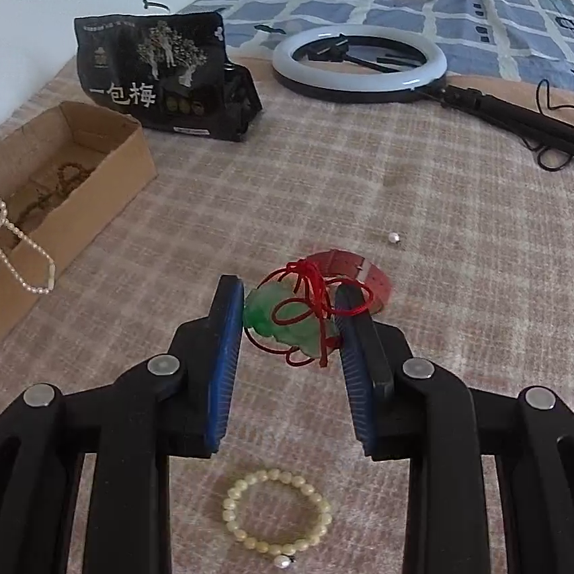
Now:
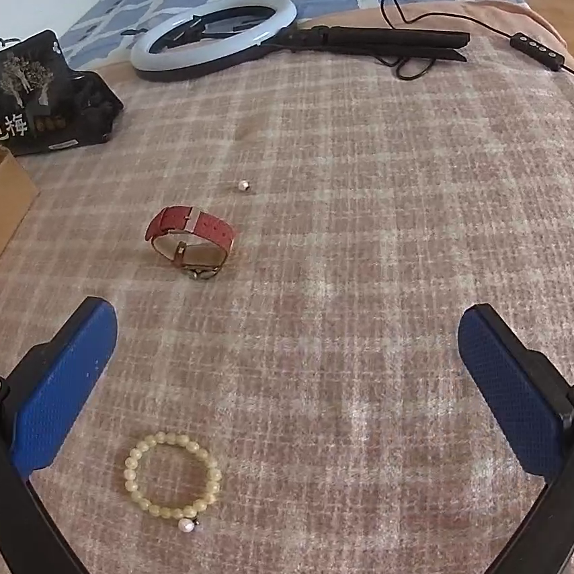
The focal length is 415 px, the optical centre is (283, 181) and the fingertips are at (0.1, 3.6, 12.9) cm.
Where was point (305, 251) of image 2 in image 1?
[447, 321]
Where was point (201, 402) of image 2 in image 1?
[324, 447]
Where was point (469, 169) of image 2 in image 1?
out of view
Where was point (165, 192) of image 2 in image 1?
[308, 220]
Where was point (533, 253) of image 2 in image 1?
out of view
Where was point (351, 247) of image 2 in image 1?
[488, 328]
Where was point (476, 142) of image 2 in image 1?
out of view
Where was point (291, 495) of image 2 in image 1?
[391, 546]
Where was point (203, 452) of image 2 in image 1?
[318, 495]
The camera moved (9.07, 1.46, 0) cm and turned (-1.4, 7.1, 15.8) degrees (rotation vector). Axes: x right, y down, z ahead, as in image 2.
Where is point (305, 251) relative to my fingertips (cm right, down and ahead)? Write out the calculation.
Same point in image 1: (447, 321)
Lens distortion: too large to triangulate
Depth ≈ 28.6 cm
Right of the camera = (x - centre x) · depth / focal length = (305 - 283) · 28.6 / 415 = 1.5 cm
Down from the camera = (y - centre y) · depth / focal length = (251 - 181) · 28.6 / 415 = 4.8 cm
Offset = (right, down, depth) - fingertips = (1.5, 4.8, 28.6) - (0.1, 3.6, 12.9) = (1.4, 1.2, 15.7) cm
Between the fingers? no
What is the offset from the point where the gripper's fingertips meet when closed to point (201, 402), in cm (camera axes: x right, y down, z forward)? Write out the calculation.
Same point in image 1: (324, 447)
Lens distortion: too large to triangulate
Depth ≈ 22.3 cm
Right of the camera ≈ -5.0 cm
Down from the camera ≈ 13.4 cm
Offset = (right, down, depth) - fingertips = (-5.0, 13.4, 22.3) - (0.1, 3.6, 12.9) = (-5.1, 9.8, 9.4) cm
Between the fingers? no
